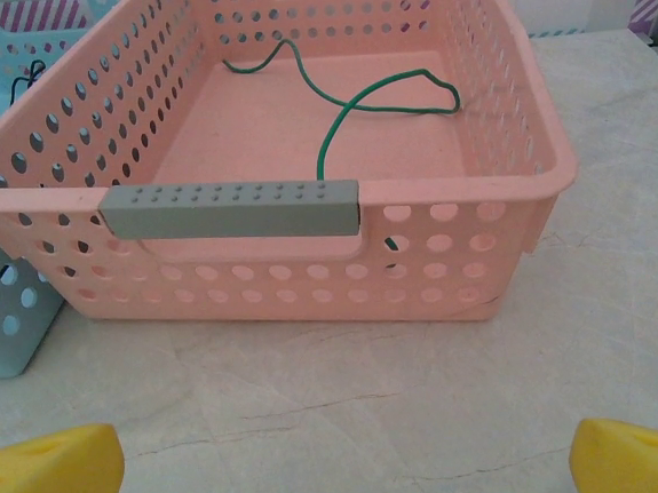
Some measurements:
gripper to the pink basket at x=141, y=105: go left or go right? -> left
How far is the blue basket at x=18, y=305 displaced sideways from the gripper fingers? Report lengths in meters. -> 0.139 meters to the left
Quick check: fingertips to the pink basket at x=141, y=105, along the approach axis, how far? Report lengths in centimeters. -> 22.5 centimeters
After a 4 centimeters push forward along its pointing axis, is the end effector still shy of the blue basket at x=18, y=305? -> yes
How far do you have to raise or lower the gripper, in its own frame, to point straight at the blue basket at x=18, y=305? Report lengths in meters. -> 0.023 meters down
